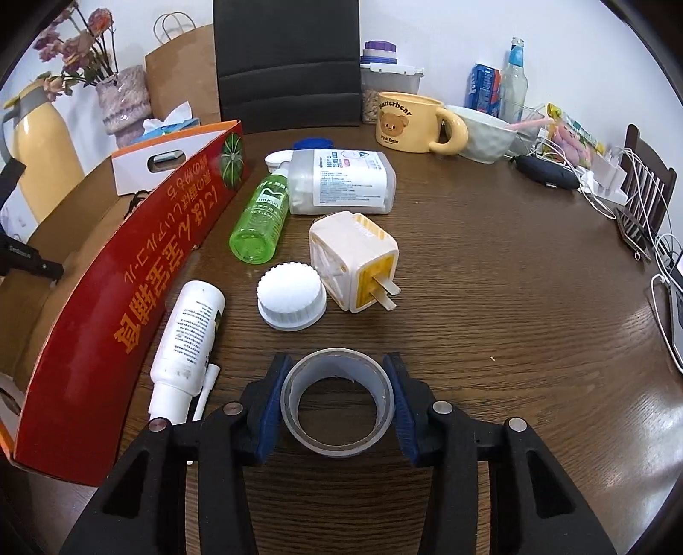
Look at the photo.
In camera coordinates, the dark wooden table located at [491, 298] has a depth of fifteen centimetres.
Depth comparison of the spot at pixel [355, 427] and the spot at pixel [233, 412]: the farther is the spot at pixel [355, 427].
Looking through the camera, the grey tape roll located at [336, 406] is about twelve centimetres away.
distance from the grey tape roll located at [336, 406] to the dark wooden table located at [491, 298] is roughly twelve centimetres
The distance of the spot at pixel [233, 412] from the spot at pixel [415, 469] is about eight centimetres.
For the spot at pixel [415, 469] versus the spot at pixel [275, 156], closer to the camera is the spot at pixel [415, 469].
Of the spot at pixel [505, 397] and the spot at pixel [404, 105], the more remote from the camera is the spot at pixel [404, 105].
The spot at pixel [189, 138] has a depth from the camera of twenty-three centimetres.
